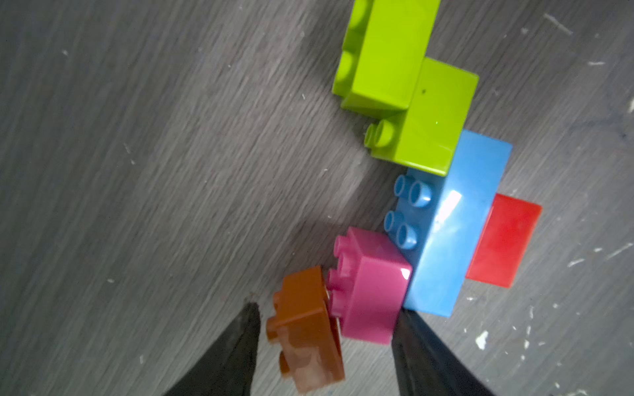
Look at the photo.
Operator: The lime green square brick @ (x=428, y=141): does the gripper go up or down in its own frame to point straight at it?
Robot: It's up.
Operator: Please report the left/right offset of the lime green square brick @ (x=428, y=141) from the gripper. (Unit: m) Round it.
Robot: Roughly 0.03 meters right.
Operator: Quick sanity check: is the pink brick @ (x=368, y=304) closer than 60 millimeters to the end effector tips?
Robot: Yes
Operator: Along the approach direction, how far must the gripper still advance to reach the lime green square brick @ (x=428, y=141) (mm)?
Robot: 7 millimeters forward.
